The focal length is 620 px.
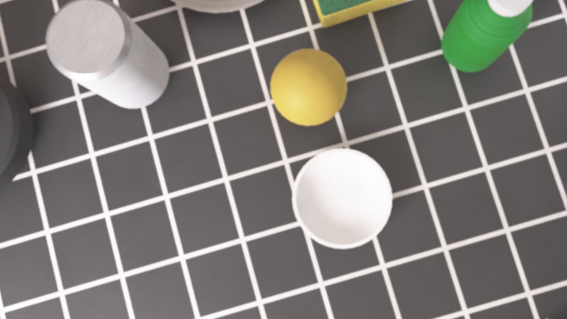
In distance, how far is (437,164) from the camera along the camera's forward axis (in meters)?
0.558

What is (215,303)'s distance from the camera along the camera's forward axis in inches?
22.03

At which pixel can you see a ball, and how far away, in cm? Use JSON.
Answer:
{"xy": [309, 87], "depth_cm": 50.6}

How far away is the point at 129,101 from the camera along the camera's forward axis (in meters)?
0.548

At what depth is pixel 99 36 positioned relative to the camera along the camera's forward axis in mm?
464

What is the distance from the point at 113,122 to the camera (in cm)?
58.3

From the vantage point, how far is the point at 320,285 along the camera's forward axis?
555 millimetres

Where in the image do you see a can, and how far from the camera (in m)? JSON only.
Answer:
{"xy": [107, 52], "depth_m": 0.462}

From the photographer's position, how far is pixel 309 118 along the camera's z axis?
1.713 ft

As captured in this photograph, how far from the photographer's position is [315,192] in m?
0.559
